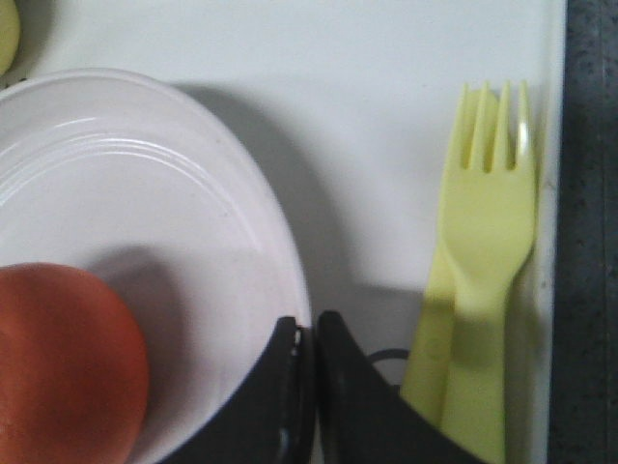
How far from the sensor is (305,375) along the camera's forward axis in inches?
4.16

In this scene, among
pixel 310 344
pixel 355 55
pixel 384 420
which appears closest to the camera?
pixel 384 420

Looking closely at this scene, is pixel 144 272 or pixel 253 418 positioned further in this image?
pixel 144 272

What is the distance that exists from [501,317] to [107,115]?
15.1cm

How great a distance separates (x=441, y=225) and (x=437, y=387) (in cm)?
4.1

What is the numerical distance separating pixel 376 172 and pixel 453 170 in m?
0.026

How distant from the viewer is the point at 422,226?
136mm

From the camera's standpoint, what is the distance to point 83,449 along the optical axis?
0.392 ft

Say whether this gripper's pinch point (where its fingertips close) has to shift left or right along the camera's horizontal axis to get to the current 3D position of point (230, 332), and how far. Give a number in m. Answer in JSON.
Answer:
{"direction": "left", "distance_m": 0.027}

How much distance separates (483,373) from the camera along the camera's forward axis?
0.369 feet

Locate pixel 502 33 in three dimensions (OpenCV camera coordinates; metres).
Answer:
(0.057, -0.056, 0.142)

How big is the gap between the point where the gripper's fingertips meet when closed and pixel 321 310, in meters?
0.025

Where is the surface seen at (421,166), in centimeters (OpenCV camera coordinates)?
(3.3, -1.6, 14.1)

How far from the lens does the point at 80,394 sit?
122mm

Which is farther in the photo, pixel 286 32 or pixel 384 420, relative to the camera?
pixel 286 32

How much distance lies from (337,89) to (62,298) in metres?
0.105

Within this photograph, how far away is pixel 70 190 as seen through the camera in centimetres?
18.5

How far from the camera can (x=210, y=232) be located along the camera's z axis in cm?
16.0

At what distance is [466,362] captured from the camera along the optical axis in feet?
0.374

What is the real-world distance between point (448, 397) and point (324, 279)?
4.8cm

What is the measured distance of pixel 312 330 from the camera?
0.393 feet

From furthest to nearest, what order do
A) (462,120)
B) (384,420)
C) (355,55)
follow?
(355,55) → (462,120) → (384,420)

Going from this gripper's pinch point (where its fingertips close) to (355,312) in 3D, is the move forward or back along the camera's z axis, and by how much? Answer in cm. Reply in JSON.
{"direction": "forward", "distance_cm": 2.0}

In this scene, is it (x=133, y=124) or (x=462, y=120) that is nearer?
(x=462, y=120)

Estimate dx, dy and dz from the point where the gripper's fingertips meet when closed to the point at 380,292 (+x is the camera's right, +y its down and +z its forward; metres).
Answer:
(0.019, -0.012, 0.018)

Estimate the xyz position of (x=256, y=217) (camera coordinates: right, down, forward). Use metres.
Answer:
(-0.018, -0.002, 0.154)

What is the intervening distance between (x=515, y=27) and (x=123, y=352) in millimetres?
148
